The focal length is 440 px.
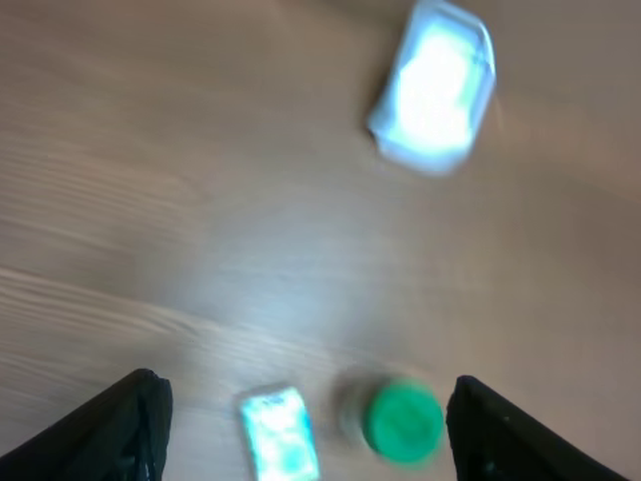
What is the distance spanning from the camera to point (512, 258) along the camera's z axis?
0.516 meters

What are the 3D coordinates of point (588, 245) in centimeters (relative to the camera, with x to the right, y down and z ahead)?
(33.8, 0.6, 55.5)

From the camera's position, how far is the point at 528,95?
573 millimetres

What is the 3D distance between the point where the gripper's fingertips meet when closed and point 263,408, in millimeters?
302

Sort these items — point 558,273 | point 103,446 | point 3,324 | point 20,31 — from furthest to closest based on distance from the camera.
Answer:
point 558,273 → point 20,31 → point 3,324 → point 103,446

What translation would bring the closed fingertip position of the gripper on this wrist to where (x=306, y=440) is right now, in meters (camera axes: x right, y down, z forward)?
(-0.008, 0.140, 0.282)

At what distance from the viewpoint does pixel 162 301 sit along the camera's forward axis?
1.273 feet

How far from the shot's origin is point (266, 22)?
18.74 inches

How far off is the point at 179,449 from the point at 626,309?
1.805ft

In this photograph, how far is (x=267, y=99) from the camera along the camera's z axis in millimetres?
458

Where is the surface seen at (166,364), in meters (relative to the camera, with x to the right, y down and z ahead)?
(-0.137, 0.110, 0.379)

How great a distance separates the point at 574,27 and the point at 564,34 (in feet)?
0.049

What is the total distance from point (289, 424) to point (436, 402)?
0.414 ft

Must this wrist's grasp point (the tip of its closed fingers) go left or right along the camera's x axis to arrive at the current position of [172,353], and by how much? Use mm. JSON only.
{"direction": "left", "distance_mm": 128}

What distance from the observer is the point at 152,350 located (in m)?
0.378

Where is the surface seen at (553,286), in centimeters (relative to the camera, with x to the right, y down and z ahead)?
(27.9, 5.5, 52.6)

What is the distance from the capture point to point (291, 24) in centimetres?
48.5

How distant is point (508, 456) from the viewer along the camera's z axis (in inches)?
2.79

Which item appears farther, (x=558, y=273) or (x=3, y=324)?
(x=558, y=273)

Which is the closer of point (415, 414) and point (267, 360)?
point (415, 414)

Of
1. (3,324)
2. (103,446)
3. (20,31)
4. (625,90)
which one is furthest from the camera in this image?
(625,90)

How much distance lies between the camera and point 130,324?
37.6 cm

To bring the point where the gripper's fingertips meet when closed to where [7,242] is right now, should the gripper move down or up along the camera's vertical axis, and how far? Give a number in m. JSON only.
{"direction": "up", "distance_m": 0.032}

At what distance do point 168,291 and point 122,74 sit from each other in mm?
218

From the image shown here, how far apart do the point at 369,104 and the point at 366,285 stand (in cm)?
20.5

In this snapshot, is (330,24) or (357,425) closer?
(357,425)

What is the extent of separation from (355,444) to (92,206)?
33.3cm
